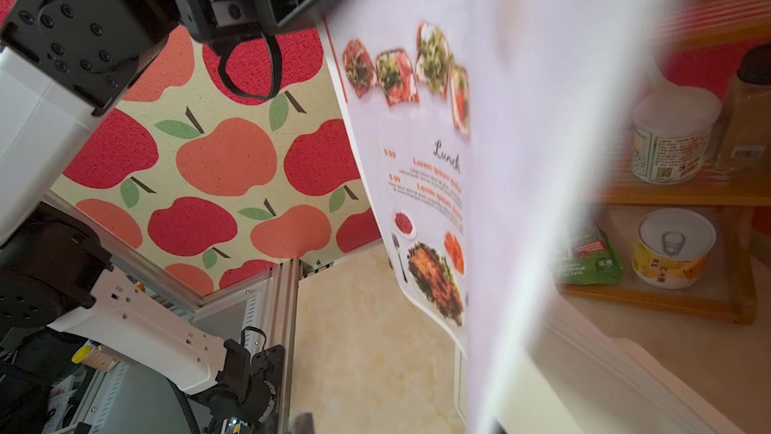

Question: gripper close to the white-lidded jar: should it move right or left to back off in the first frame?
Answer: left

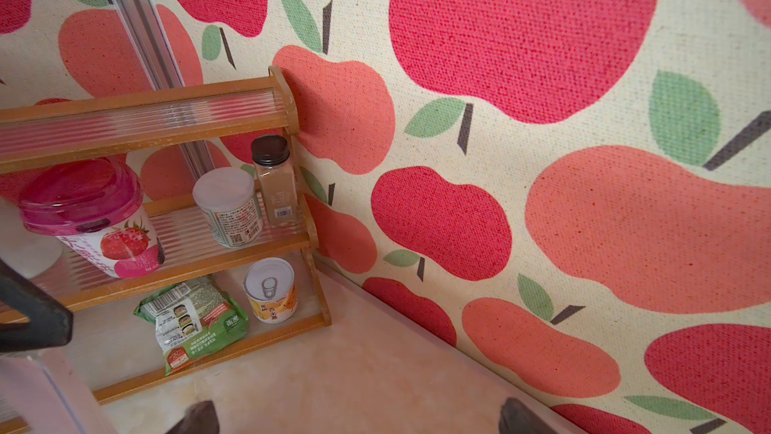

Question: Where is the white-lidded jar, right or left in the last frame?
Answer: left

